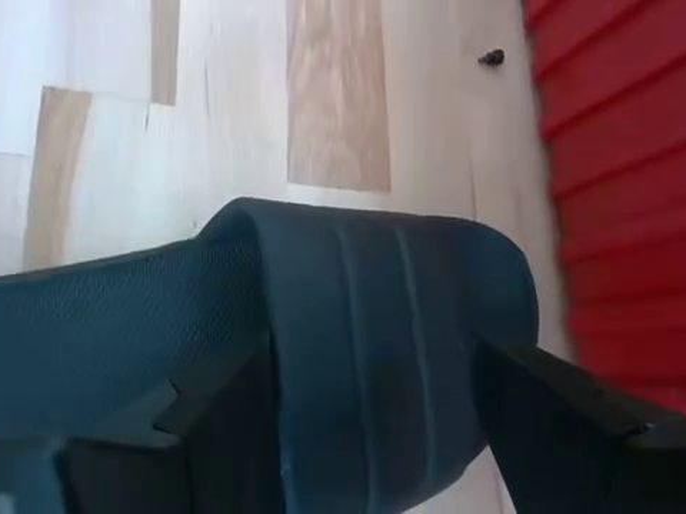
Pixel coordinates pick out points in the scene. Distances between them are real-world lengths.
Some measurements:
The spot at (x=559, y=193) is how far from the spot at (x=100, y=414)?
Around 21 centimeters.

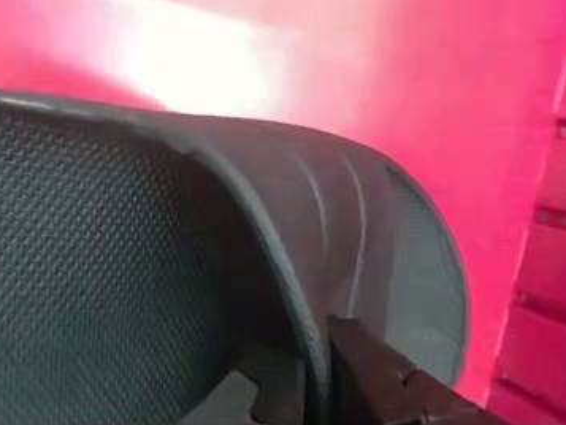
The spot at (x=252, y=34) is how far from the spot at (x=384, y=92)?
Around 4 centimeters.

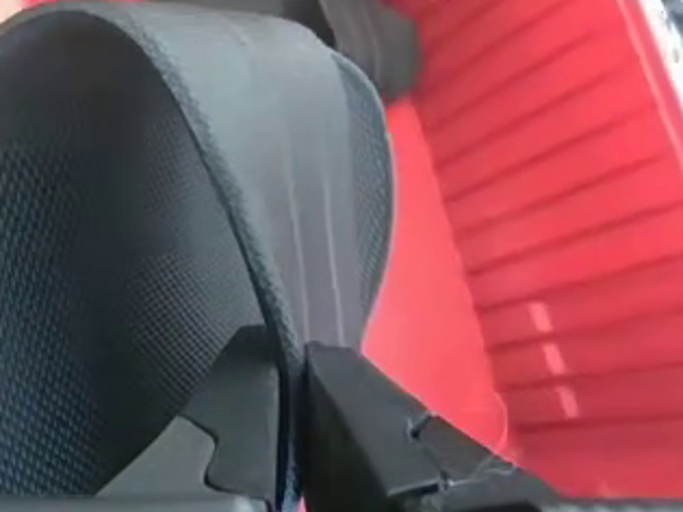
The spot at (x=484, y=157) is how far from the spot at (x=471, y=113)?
Around 4 centimeters.

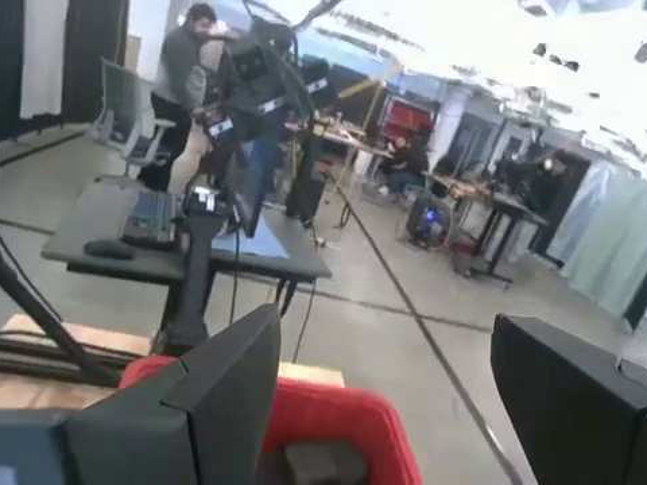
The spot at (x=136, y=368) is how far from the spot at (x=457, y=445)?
Around 215 centimeters.

